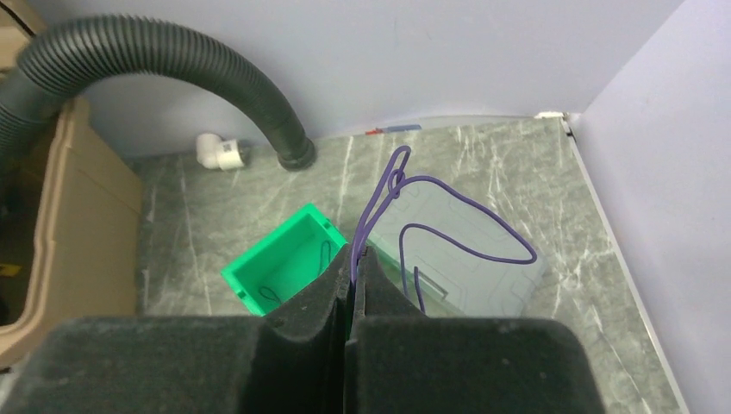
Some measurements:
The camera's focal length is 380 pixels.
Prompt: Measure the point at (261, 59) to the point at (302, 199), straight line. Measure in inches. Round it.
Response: 7

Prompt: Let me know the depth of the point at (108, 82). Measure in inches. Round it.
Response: 16

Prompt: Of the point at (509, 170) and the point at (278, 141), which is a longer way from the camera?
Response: point at (509, 170)

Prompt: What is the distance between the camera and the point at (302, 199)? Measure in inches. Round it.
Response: 20

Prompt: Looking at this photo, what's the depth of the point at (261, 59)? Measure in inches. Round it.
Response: 16

